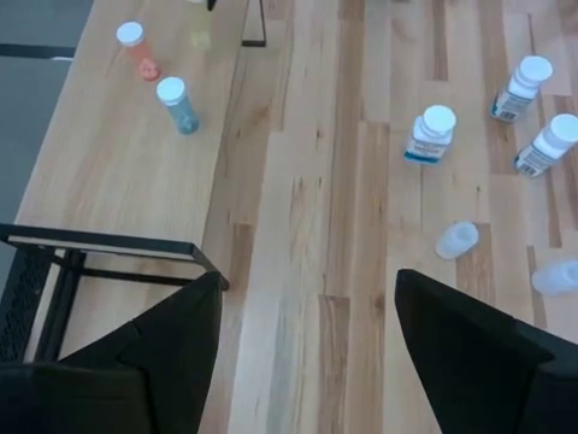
farther from camera (the spot at pixel (507, 200) vs the spot at pixel (509, 377))	The spot at pixel (507, 200)
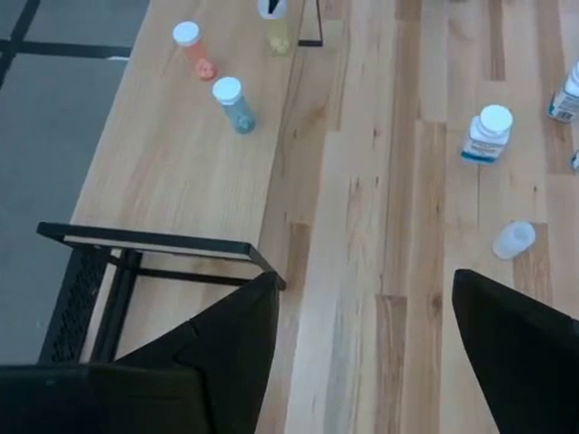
farther from camera (the spot at pixel (299, 380) vs the spot at pixel (233, 301))	The spot at pixel (299, 380)
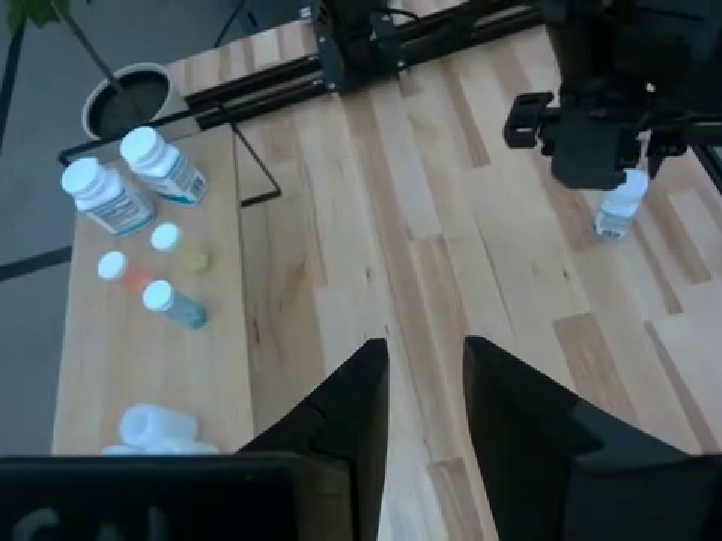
farther from camera (the spot at pixel (65, 490) vs the spot at pixel (439, 445))	The spot at pixel (439, 445)
